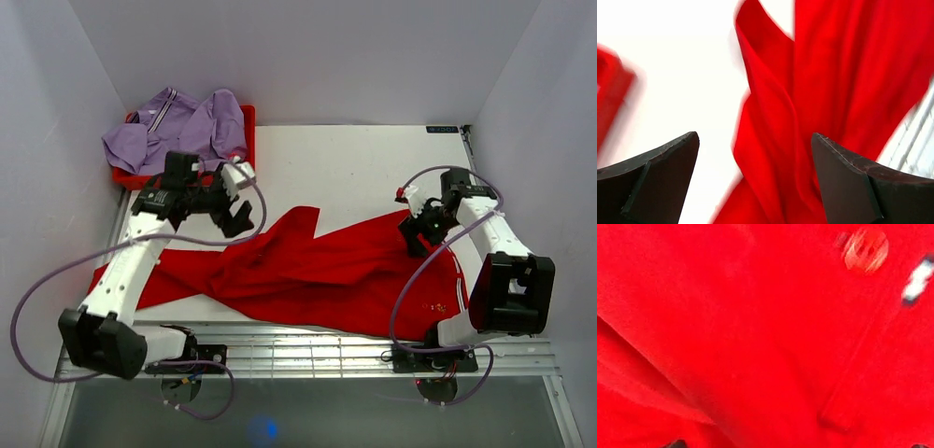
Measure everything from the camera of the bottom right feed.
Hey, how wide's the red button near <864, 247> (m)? about 0.017 metres
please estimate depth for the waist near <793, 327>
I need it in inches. about 6.8 inches
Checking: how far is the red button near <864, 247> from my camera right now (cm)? about 15.8 centimetres
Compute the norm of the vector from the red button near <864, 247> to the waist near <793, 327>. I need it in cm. about 3.8 centimetres
